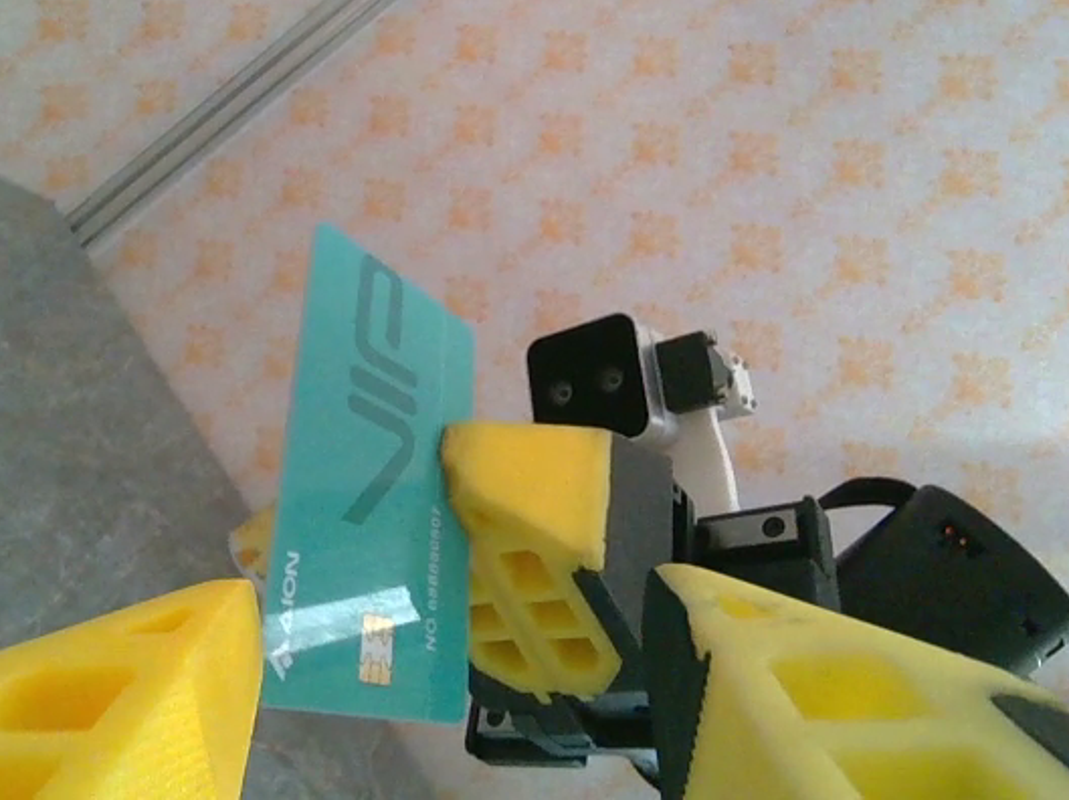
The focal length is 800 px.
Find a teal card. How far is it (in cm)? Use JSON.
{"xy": [368, 568], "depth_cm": 13.7}
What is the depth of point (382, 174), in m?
0.845
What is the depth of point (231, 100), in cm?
87.5
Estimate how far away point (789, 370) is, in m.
0.724
